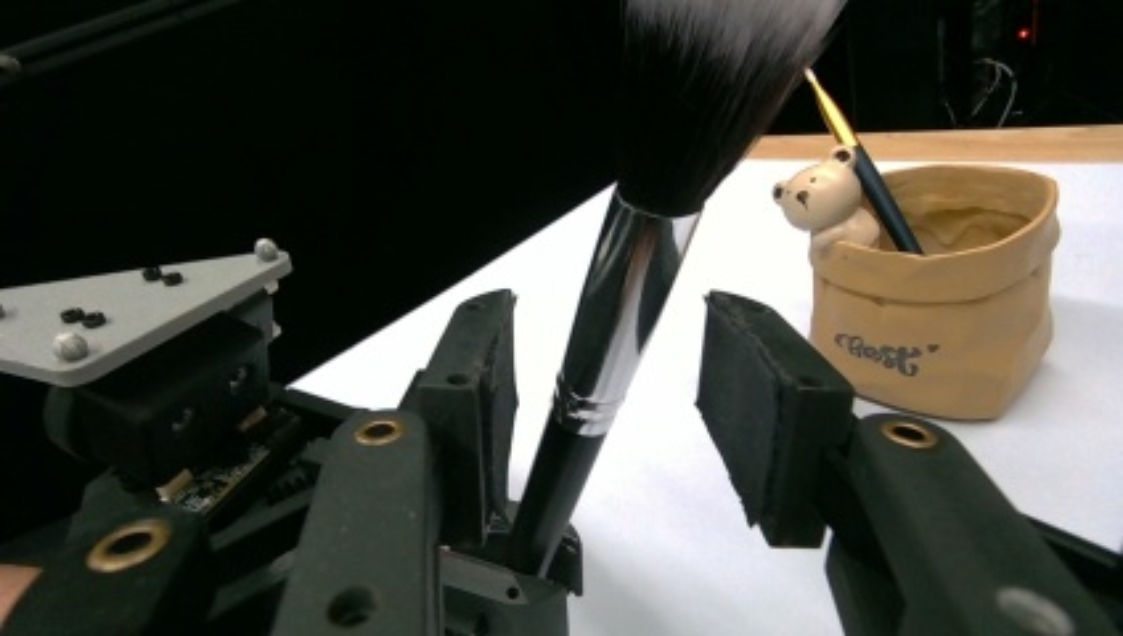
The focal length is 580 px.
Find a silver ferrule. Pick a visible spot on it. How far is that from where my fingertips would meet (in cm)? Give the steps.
Where the fingertips would meet: pixel (606, 351), depth ≈ 11.2 cm
Silver ferrule: pixel (644, 239), depth ≈ 8.3 cm
Forward = object depth − fingertip depth = 8.3 − 11.2 = -2.9 cm
Right of the fingertips ≈ 0.3 cm
Down from the fingertips ≈ -1.8 cm
Total distance = √(forward² + right² + down²) = √((-2.9)² + 0.3² + (-1.8)²) = 3.4 cm
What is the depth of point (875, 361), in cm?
22.2
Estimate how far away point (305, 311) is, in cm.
87.5
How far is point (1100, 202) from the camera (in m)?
0.295
